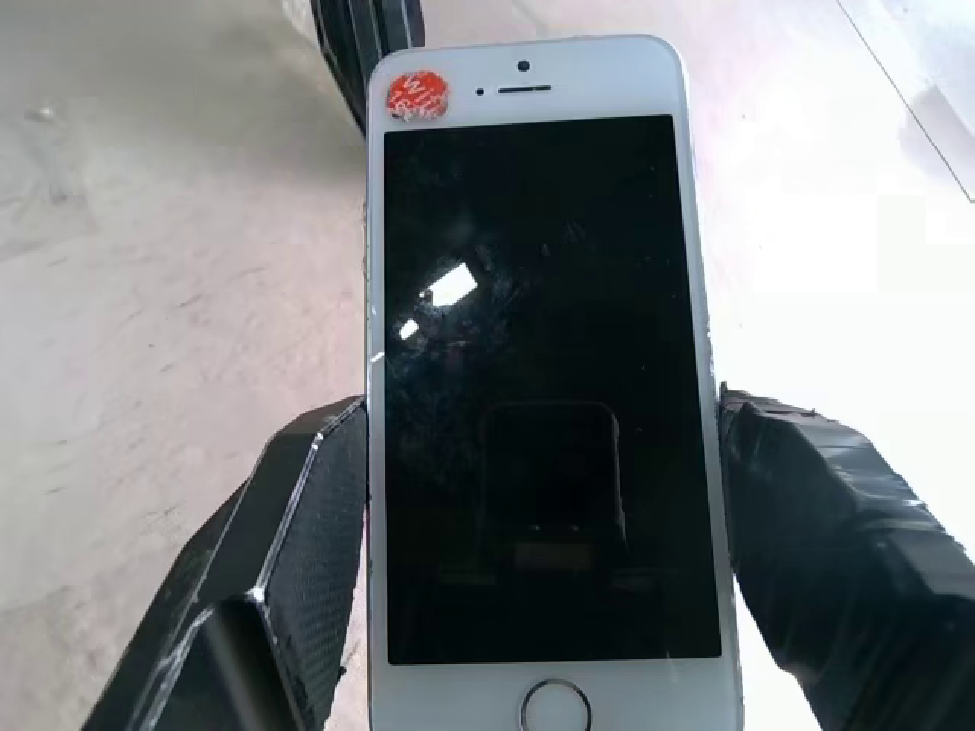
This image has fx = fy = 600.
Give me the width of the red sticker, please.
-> 11 mm
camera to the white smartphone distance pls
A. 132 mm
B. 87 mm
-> B.
